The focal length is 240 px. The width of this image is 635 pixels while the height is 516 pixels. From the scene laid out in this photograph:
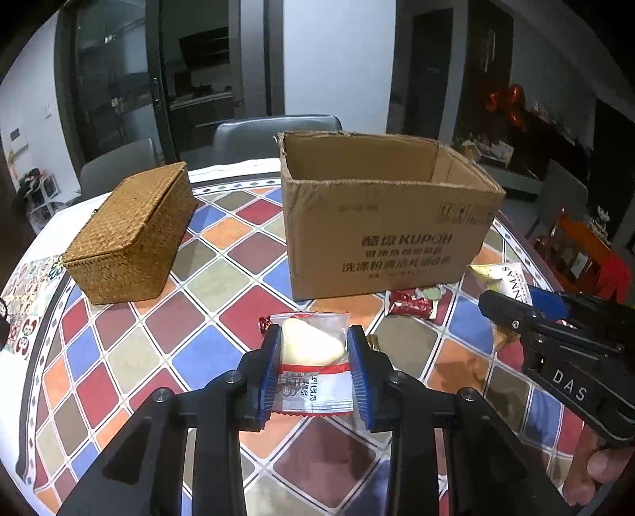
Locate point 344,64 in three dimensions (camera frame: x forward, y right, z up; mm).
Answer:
(928, 154, 1069)

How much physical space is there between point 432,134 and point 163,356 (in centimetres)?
307.7

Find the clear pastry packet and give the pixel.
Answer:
[313,357]

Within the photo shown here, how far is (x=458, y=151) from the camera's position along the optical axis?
1868 millimetres

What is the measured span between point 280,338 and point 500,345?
0.471ft

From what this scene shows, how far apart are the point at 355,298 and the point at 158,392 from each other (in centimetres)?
24.3

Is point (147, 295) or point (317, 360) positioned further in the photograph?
point (147, 295)

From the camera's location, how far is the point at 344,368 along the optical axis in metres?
0.104

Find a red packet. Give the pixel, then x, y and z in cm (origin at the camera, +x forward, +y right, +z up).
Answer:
(410,305), at (25.6, 10.7, -4.0)

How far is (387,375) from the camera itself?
3.03 inches

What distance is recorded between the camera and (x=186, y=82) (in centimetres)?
230.7

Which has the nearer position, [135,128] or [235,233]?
[235,233]

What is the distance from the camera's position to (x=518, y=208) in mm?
2002

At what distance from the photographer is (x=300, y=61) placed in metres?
0.902

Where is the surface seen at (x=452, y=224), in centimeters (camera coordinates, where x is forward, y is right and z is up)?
(21.3, 13.7, 4.5)

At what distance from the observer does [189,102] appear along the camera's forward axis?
7.521ft

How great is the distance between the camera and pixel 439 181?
1.015 feet

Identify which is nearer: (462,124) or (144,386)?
(144,386)

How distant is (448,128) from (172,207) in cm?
268.9
